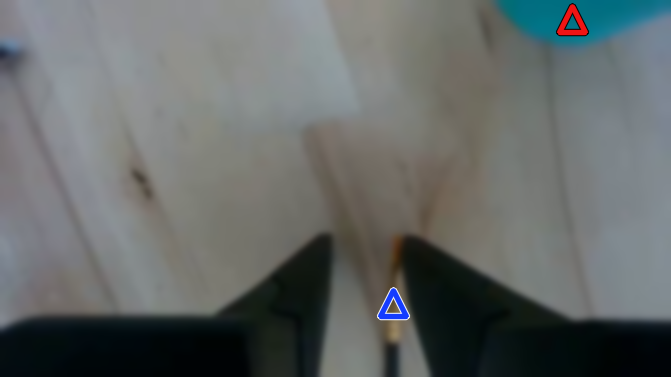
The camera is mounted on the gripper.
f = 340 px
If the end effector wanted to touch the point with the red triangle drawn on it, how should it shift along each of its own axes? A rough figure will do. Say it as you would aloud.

Right five centimetres, up seven centimetres, forward one centimetre

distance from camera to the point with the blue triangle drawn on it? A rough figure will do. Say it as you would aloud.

Eleven centimetres

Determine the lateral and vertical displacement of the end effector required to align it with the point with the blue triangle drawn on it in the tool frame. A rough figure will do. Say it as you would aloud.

Right one centimetre, down two centimetres

